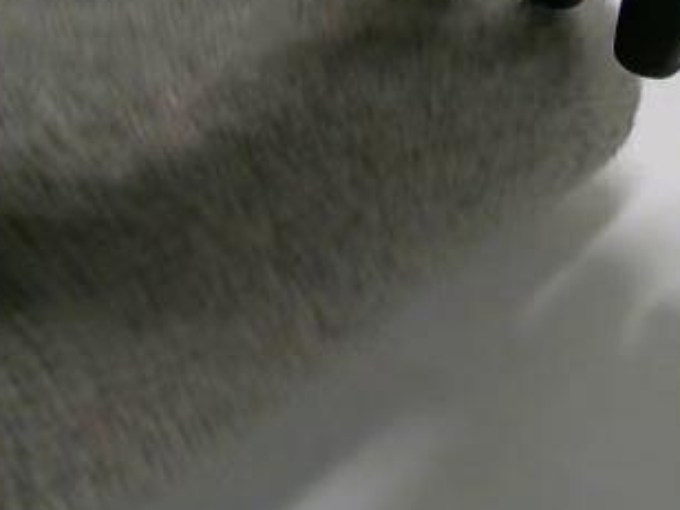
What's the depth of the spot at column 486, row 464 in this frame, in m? 0.150 m
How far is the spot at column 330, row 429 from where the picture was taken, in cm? 15.2 cm
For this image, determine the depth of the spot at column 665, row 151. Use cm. 26.7 cm
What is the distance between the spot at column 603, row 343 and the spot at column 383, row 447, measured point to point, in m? 0.060 m
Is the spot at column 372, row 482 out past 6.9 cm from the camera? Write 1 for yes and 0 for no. 1
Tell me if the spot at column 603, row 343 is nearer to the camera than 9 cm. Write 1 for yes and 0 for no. 0
